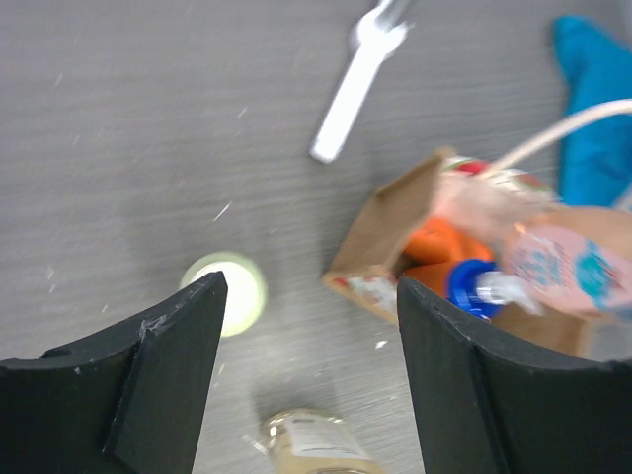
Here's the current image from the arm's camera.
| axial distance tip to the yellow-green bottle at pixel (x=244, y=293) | 6.8 centimetres |
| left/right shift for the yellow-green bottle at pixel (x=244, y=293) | left 5.1 centimetres |
